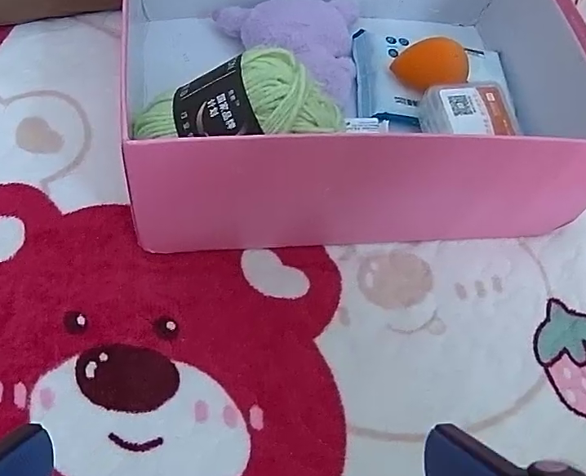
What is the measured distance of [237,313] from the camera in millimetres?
337

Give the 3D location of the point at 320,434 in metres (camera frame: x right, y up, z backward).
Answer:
(0.016, -0.103, -0.310)

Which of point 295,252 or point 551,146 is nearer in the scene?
point 551,146

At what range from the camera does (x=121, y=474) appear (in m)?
0.281

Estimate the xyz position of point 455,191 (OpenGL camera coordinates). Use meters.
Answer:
(0.090, 0.026, -0.327)

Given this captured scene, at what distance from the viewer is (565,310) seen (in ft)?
1.205

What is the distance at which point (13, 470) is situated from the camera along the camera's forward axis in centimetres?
10.6

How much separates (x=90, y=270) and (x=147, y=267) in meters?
0.033

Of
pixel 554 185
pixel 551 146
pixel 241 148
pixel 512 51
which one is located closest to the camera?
pixel 241 148

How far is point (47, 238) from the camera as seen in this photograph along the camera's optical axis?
34.2 cm

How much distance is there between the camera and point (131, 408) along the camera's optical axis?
300mm

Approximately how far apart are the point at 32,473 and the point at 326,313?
0.245m

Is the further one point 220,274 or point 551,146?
point 220,274

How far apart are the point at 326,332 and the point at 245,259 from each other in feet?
0.210

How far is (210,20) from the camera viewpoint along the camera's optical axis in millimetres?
443

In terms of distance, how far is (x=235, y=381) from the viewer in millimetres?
317

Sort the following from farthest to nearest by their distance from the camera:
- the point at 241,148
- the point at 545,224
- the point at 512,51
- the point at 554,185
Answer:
the point at 512,51
the point at 545,224
the point at 554,185
the point at 241,148

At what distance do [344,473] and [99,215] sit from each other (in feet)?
0.673

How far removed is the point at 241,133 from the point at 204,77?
43 mm

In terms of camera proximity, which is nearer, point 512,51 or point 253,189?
point 253,189

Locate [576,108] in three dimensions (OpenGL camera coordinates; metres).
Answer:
(0.188, 0.087, -0.367)

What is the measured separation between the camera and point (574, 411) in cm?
33.3

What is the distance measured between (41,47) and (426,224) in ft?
0.990
